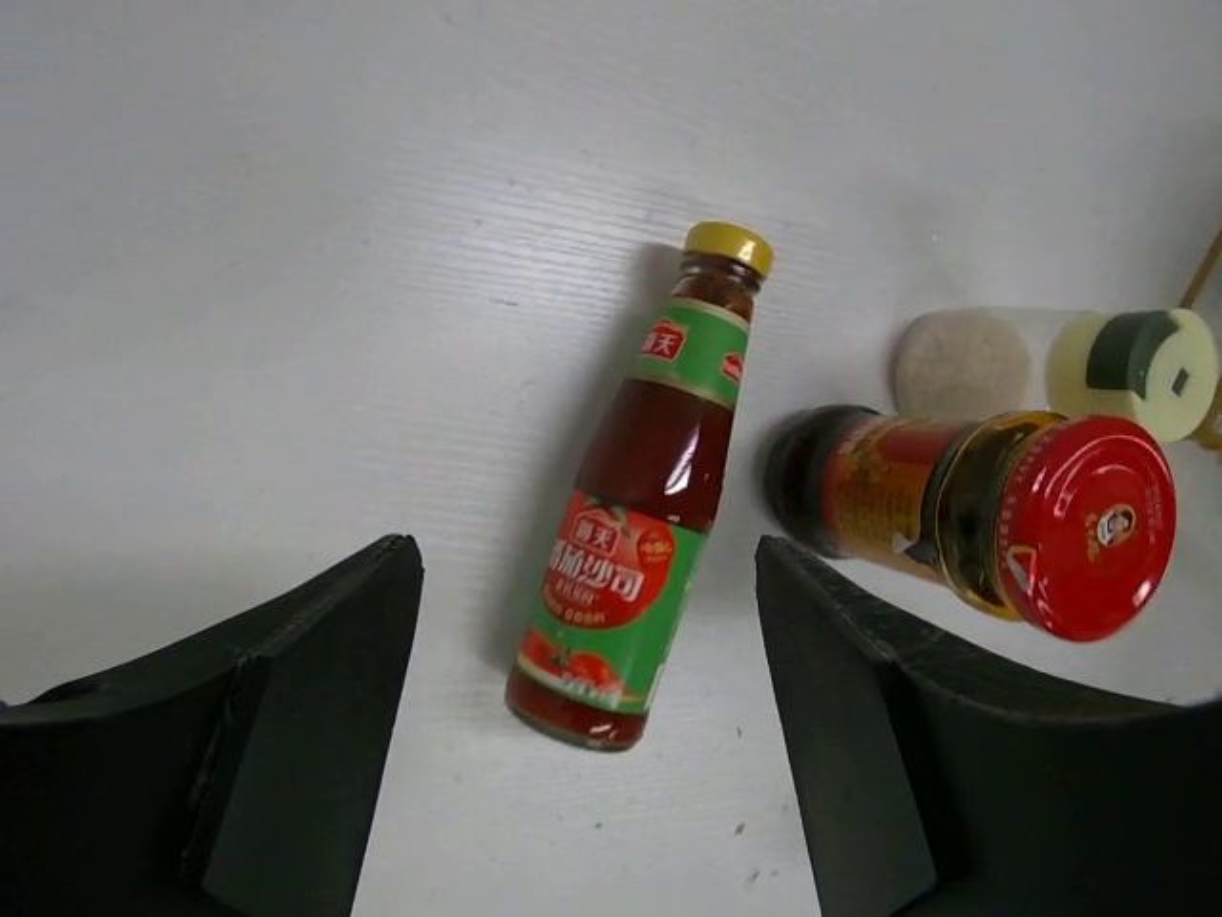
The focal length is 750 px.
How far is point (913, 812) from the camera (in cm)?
7.3
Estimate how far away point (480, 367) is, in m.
0.27
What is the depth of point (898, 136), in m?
0.33
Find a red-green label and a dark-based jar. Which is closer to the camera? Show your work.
Red-green label: at (621, 564), depth ≈ 24.8 cm
Dark-based jar: at (1037, 514), depth ≈ 19.7 cm
Depths: 19.7 < 24.8
Closer: dark-based jar
